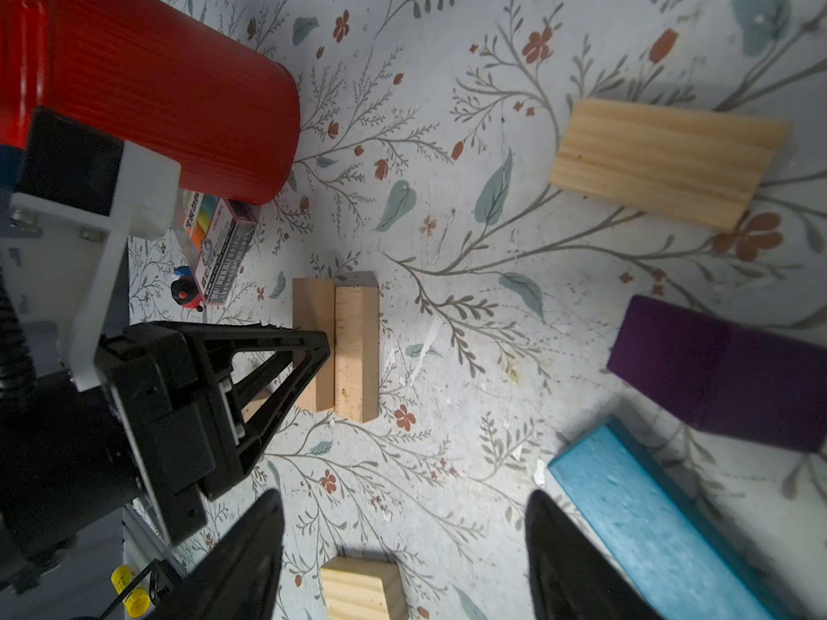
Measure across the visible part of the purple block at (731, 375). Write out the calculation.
Real size ≈ 2.8 cm
Edge pixels: (715, 433), (745, 328)
Size in pixels = √((745 − 715)² + (433 − 328)²) = 109 px
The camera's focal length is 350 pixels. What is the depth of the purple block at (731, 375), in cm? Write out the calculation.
Distance = focal length × real size ÷ size in pixels = 350 × 2.8 ÷ 109 = 9.0 cm
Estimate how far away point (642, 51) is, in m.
0.130
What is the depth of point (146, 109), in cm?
19.7
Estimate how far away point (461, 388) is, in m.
0.180
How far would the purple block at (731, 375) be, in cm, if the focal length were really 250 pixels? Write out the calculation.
Distance = focal length × real size ÷ size in pixels = 250 × 2.8 ÷ 109 = 6.4 cm
